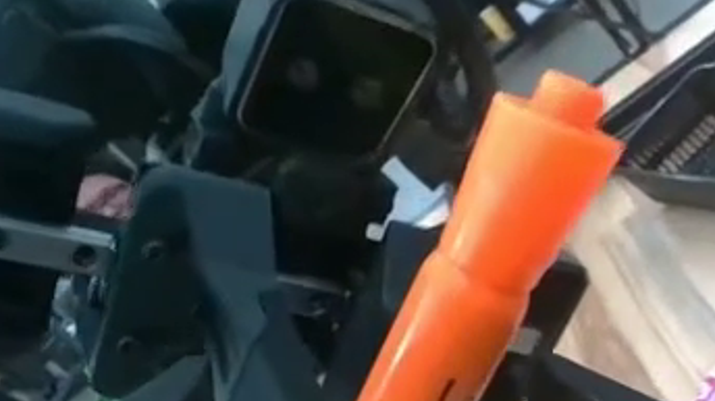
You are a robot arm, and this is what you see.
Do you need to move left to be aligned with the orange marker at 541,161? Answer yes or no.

no

